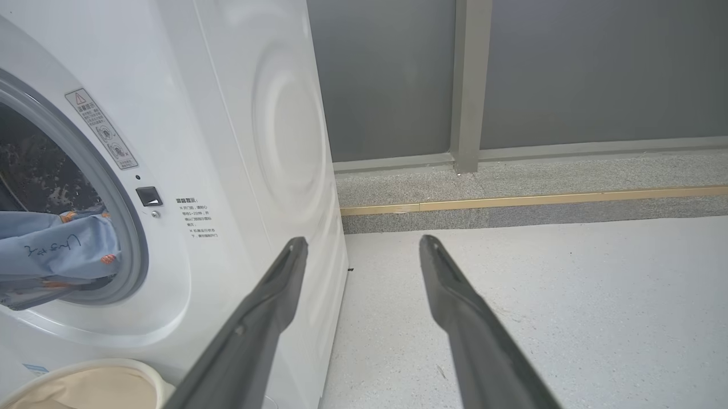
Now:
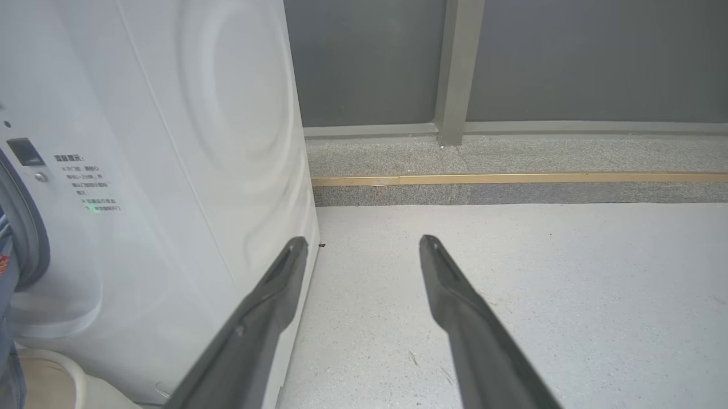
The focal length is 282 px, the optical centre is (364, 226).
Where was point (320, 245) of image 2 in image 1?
[349, 270]
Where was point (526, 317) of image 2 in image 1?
[550, 333]
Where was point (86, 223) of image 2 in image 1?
[188, 247]
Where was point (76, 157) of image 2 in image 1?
[192, 200]
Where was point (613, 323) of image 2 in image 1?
[637, 336]
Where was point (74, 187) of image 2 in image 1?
[185, 221]
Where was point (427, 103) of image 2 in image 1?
[442, 135]
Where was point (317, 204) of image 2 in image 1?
[345, 232]
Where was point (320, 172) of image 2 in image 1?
[347, 203]
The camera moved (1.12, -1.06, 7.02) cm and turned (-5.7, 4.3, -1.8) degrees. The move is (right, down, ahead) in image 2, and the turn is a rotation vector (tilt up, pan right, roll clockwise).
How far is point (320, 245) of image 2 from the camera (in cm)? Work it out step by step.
Same point in image 1: (349, 270)
Lens distortion: small
Without the rotation = (349, 270) rotated by (5.7, -4.3, 1.8) degrees = (327, 241)
Disparity in x = 327 - 320 = 7 px, too small to triangulate
Depth by eye ~ 83.0 cm
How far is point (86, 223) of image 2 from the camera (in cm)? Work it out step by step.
Same point in image 1: (188, 247)
Lens distortion: too large to triangulate
Depth by eye ~ 22.3 cm
